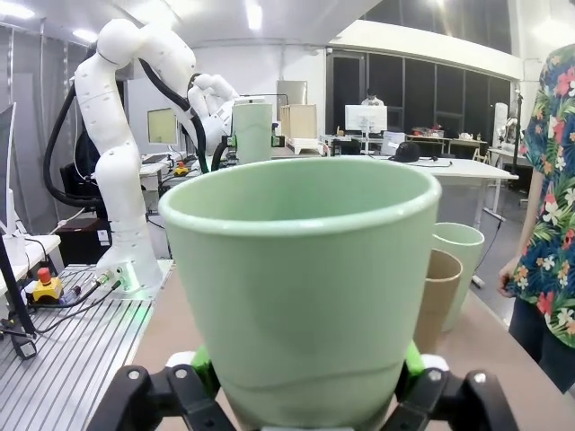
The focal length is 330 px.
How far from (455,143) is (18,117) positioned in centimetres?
763.6

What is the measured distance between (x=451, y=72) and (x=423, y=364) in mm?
7734

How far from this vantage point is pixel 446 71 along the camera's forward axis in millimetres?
5976

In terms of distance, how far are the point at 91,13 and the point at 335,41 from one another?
4586mm

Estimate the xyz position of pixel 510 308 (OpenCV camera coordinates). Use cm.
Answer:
(157.4, 58.3, 183.4)

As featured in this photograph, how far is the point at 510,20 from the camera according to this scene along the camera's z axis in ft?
16.042

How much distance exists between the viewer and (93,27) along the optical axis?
11.296ft

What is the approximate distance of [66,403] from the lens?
0.448 m

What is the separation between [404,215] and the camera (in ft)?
0.204

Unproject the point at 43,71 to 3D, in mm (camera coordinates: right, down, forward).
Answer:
(-3295, -2088, 3092)

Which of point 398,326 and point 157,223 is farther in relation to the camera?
point 157,223

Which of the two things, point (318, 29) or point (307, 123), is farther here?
point (318, 29)

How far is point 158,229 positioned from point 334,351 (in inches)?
103.21

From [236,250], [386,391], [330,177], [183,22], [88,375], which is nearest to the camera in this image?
[236,250]

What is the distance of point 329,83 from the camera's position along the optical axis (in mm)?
6212

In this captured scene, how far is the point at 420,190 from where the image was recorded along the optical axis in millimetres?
86

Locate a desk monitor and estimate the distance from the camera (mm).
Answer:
(364, 118), 5227 mm

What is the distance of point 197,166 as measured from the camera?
2.364m
